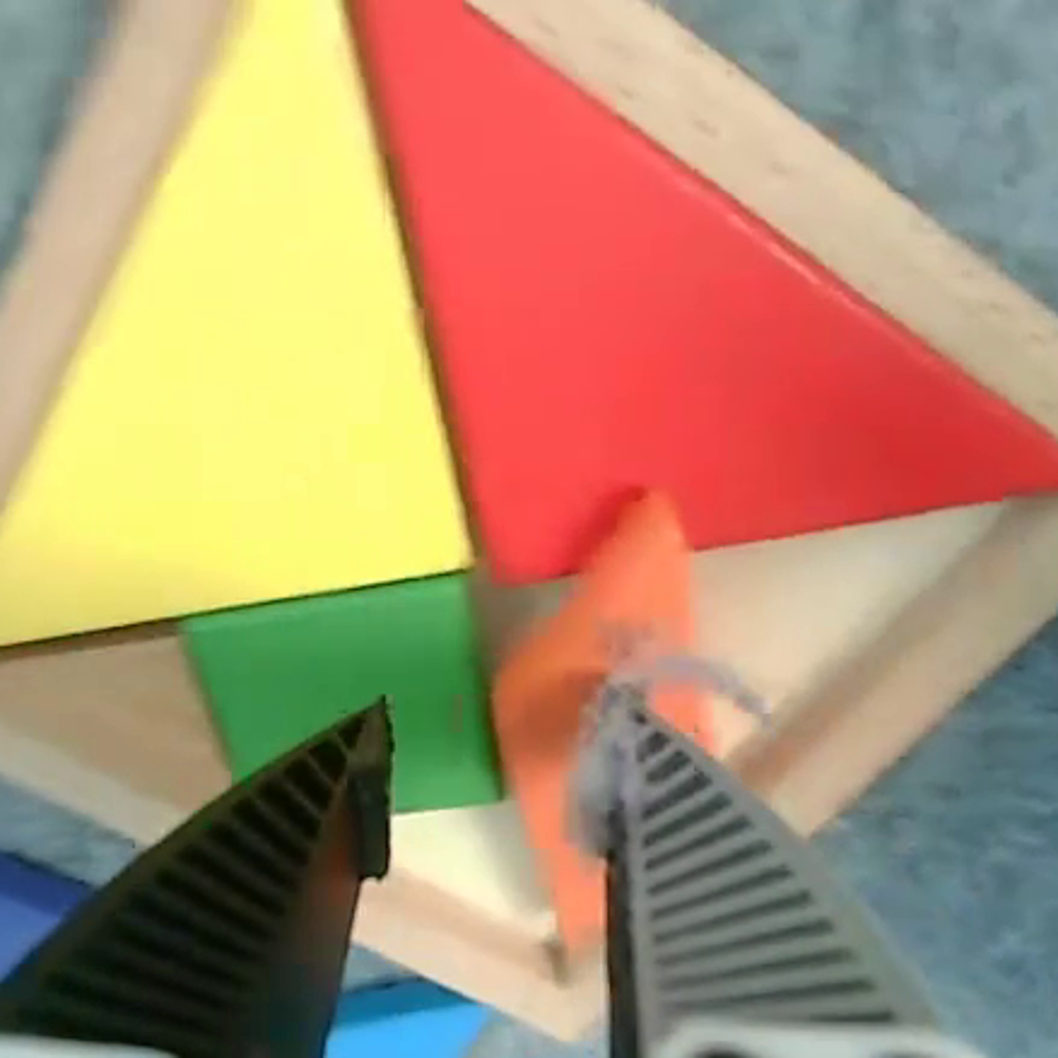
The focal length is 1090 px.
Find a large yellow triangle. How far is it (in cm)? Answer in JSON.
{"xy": [232, 386], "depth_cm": 12.0}
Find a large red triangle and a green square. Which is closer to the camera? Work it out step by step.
Large red triangle: at (666, 314), depth ≈ 11.4 cm
Green square: at (341, 688), depth ≈ 13.8 cm
Compare the depths: 11.4 < 13.8
Answer: large red triangle
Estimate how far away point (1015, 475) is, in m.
0.122
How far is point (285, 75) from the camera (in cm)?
10.4
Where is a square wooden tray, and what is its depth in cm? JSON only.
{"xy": [1003, 338], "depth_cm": 11.6}
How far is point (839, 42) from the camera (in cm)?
11.0
